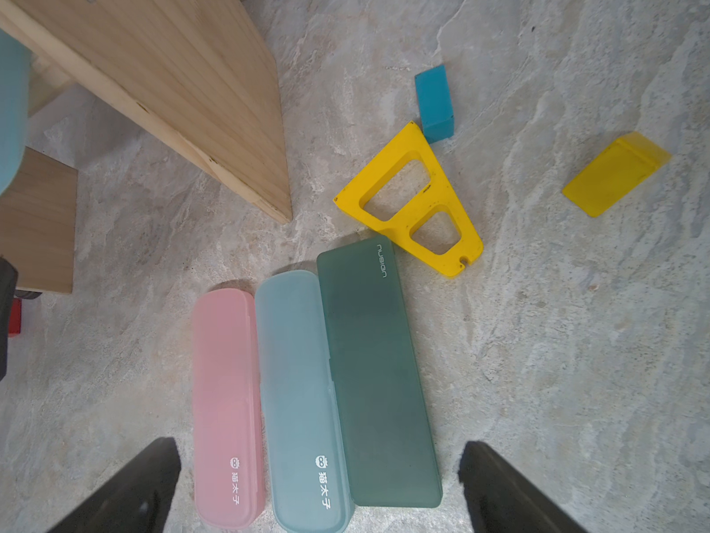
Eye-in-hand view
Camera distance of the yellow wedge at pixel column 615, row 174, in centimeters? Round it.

About 23 centimeters

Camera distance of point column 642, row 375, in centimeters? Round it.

About 22 centimeters

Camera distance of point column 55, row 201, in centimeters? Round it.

About 41 centimeters

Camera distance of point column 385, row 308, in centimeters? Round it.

About 25 centimeters

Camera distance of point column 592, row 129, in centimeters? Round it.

About 26 centimeters

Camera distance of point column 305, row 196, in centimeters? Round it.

About 32 centimeters

